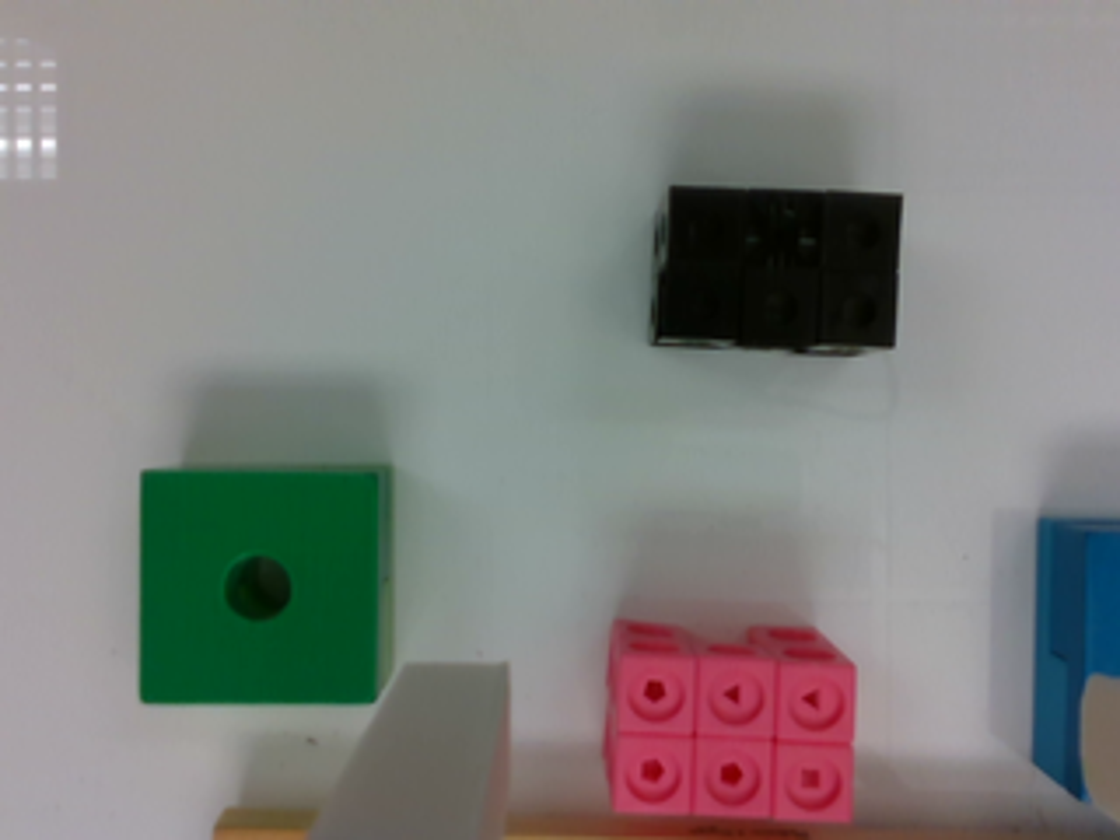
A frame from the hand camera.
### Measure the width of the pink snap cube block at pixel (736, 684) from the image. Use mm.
About 18 mm.

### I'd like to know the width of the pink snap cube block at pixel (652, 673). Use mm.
About 20 mm.

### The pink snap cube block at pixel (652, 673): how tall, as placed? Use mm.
About 42 mm.

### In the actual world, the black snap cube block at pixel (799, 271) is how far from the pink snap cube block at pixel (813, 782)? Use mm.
About 121 mm.

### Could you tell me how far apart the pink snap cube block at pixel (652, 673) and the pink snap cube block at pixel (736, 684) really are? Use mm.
About 20 mm.

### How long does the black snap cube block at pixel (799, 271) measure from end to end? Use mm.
About 57 mm.

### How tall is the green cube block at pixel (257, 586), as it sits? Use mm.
About 30 mm.

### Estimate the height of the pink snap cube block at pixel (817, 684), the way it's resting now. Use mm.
About 42 mm.

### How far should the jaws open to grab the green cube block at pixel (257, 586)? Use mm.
About 59 mm.

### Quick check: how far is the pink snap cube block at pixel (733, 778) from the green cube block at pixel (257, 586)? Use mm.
About 129 mm.

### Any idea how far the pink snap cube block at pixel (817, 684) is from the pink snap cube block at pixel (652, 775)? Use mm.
About 44 mm.

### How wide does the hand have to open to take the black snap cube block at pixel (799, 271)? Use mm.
About 38 mm.

